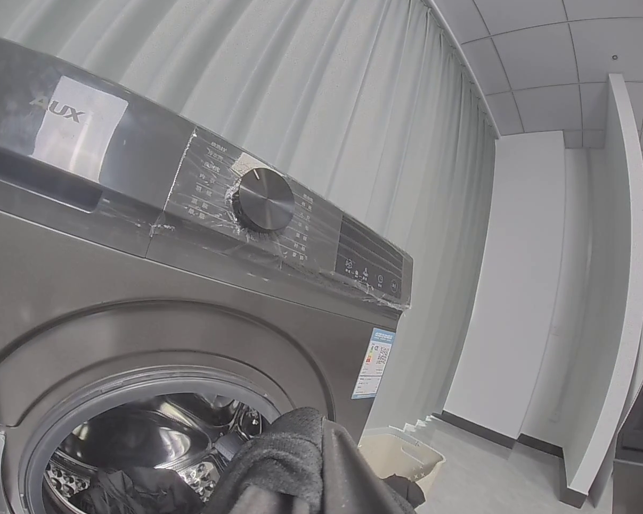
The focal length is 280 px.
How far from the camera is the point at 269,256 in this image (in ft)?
0.861

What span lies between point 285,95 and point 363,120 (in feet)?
1.373

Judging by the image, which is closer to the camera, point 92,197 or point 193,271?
point 92,197

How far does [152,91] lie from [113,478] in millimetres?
877

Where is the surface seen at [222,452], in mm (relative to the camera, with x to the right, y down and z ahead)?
(-213, 421, 490)

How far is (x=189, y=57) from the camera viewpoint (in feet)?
2.150

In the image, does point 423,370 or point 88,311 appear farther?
point 423,370

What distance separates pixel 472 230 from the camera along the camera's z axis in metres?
2.160

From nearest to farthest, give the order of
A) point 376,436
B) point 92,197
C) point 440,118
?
point 92,197, point 376,436, point 440,118

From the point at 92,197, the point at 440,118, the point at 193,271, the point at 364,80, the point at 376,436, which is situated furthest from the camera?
the point at 440,118

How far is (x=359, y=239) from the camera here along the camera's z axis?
361 mm

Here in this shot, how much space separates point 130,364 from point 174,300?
2.78 inches

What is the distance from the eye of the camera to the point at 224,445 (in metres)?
0.509

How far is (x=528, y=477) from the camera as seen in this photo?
1.205 m

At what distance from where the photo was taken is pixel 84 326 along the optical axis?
0.559ft

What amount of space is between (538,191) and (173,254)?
10.179 feet

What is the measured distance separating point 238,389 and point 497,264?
270.1 cm

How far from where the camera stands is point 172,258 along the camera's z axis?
207 mm

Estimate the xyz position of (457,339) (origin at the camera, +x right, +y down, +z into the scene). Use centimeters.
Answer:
(116.0, 68.8, 215.2)

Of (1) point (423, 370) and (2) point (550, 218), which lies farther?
(2) point (550, 218)

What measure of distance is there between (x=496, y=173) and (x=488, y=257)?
94.0cm

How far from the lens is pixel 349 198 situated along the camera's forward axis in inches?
44.77

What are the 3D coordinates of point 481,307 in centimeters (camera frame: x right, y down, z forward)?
(146.6, 44.1, 230.2)
